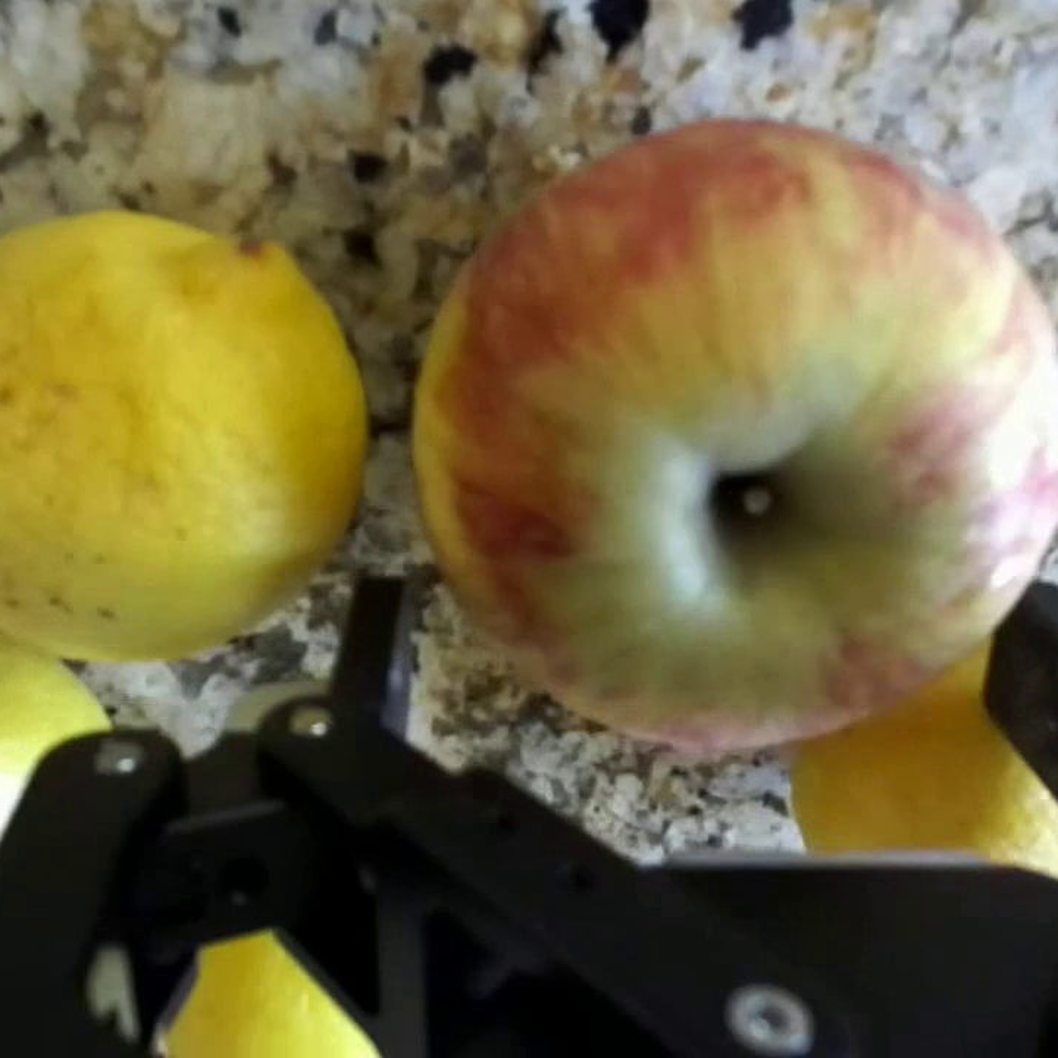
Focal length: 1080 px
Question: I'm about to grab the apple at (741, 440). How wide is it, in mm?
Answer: About 78 mm

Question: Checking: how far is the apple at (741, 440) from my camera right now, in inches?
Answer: About 4.8 in

